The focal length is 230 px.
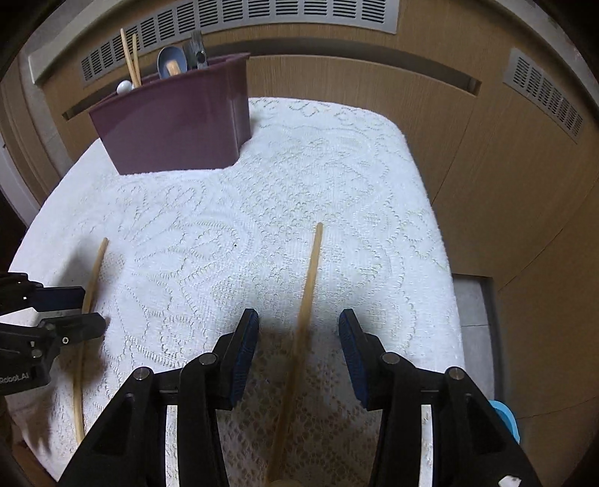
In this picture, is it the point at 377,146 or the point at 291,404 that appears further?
the point at 377,146

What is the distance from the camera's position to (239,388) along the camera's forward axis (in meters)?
0.08

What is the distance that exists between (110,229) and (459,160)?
53.7 centimetres

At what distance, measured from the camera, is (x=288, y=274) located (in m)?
0.15

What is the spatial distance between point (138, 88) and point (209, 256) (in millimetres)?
172

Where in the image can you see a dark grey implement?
[195, 49]

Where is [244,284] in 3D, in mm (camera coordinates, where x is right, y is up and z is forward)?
(-34, -19, 141)

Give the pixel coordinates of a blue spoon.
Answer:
(167, 57)

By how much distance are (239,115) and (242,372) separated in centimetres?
20.5

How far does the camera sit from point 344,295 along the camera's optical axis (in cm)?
13.8

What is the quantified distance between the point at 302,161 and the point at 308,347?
172 millimetres

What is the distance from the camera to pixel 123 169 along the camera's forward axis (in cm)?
20.6

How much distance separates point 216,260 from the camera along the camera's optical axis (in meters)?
0.15

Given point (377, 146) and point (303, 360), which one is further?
point (377, 146)

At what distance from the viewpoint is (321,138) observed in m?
0.24

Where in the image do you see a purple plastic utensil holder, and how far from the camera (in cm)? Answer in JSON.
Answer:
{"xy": [176, 123], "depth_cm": 16.7}

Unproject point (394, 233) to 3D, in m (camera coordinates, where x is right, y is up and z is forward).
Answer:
(0.074, 0.015, 0.165)

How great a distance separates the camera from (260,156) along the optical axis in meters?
0.22

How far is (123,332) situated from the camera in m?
0.12

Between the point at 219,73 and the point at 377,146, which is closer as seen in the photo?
the point at 219,73
